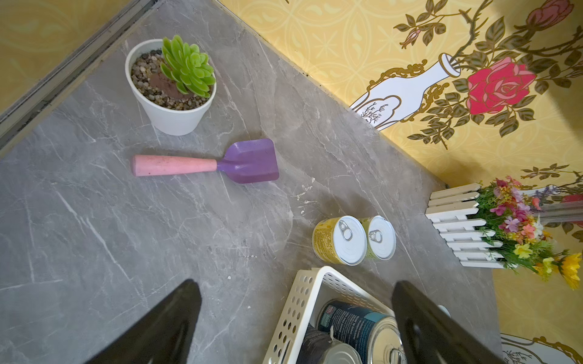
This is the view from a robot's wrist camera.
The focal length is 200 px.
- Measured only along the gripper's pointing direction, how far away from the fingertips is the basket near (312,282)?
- Around 12.0 cm.
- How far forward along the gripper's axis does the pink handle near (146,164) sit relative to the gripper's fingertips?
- Around 16.8 cm.
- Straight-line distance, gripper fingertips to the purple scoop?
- Around 26.5 cm.
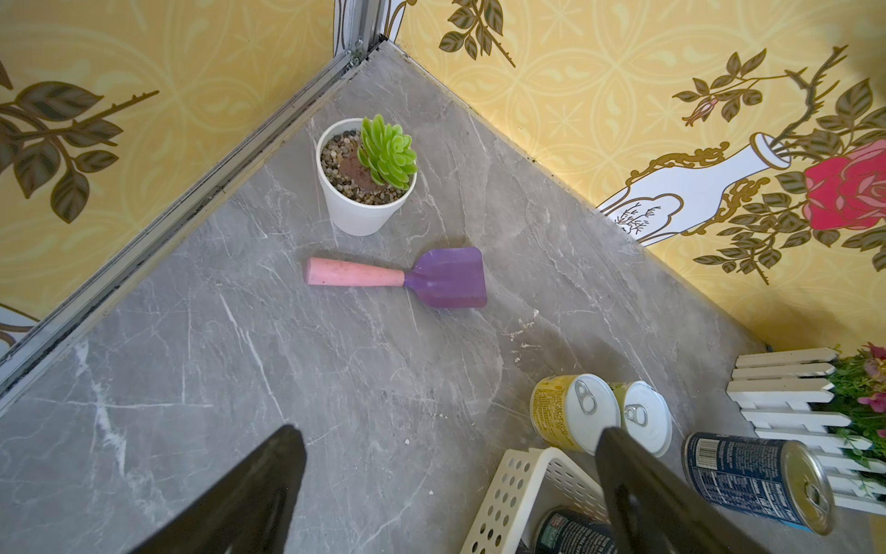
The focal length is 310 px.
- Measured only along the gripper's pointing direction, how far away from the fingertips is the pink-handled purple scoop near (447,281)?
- Around 25.9 cm.
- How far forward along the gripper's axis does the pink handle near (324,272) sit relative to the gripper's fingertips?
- Around 20.4 cm.
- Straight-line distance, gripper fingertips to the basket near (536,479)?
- Around 21.9 cm.
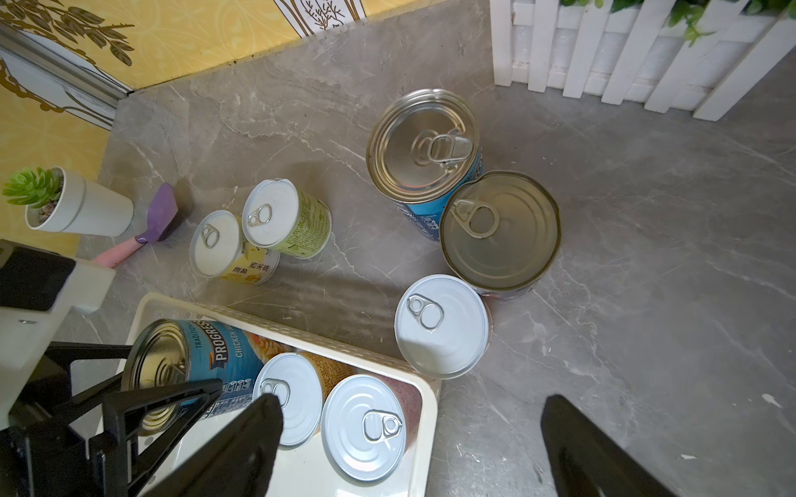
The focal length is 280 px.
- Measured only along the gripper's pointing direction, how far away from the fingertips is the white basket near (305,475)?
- Around 10.1 cm.
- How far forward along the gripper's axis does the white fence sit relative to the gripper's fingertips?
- Around 22.8 cm.
